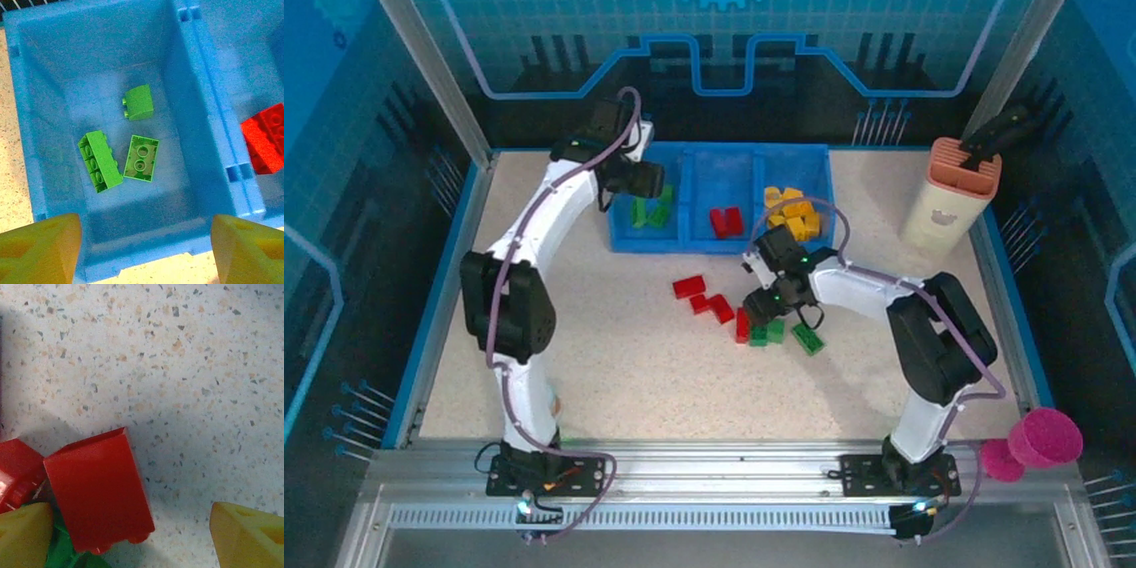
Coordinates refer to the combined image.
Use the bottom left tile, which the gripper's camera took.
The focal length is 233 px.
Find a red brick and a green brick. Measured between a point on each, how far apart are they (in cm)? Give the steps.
Red brick: at (98, 498), depth ≈ 8.6 cm
Green brick: at (64, 553), depth ≈ 10.3 cm
Gap across the image ≈ 3.5 cm
Depth gap = 10.3 − 8.6 = 1.7 cm
Distance = √(gap across the image² + depth gap²) = √(3.5² + 1.7²) = 3.9 cm
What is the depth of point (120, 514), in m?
0.087
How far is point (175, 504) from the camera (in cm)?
11.7
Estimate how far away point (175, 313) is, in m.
0.107
